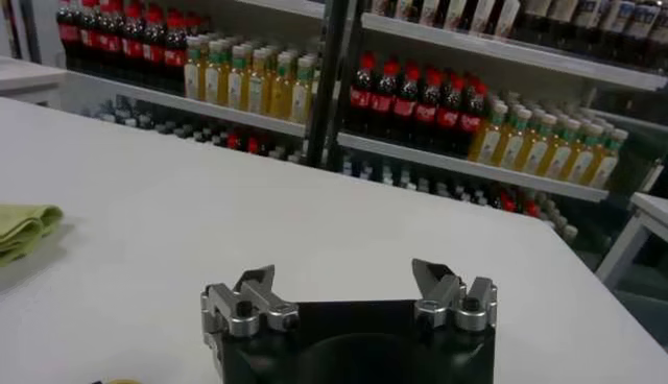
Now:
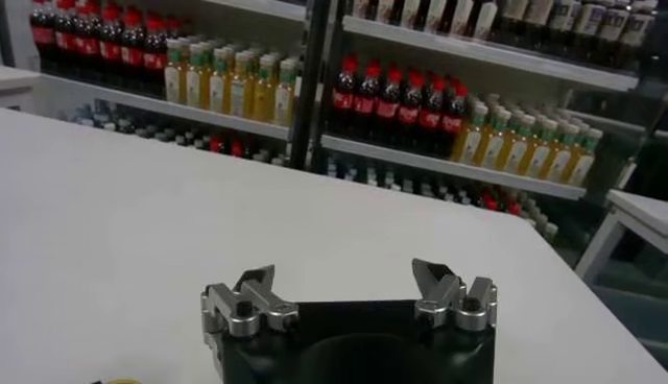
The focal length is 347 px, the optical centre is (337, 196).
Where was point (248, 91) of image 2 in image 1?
[266, 88]
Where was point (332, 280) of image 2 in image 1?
[350, 280]
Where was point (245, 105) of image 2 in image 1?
[263, 102]
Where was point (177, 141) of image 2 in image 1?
[195, 137]
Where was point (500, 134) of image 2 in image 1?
[520, 133]
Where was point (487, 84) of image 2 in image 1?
[508, 82]
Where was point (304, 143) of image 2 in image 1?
[320, 140]
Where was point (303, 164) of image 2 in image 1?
[319, 161]
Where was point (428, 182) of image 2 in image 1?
[444, 181]
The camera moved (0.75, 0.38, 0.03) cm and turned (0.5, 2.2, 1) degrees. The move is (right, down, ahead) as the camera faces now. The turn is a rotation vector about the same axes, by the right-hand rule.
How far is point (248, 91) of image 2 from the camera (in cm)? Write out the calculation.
In image 1: (266, 88)
Lens distortion: small
Corrected for the turn = (266, 88) rotated by (-0.5, -2.2, -1) degrees = (250, 92)
Shift in x = 250 − 248 = 2 px, too small to triangulate
Estimated depth ≈ 111.5 cm
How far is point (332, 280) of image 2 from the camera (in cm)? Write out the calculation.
In image 1: (350, 280)
Lens distortion: small
Corrected for the turn = (350, 280) rotated by (-0.5, -2.2, -1) degrees = (338, 283)
Shift in x = 338 − 332 = 6 px, too small to triangulate
Estimated depth ≈ 39.6 cm
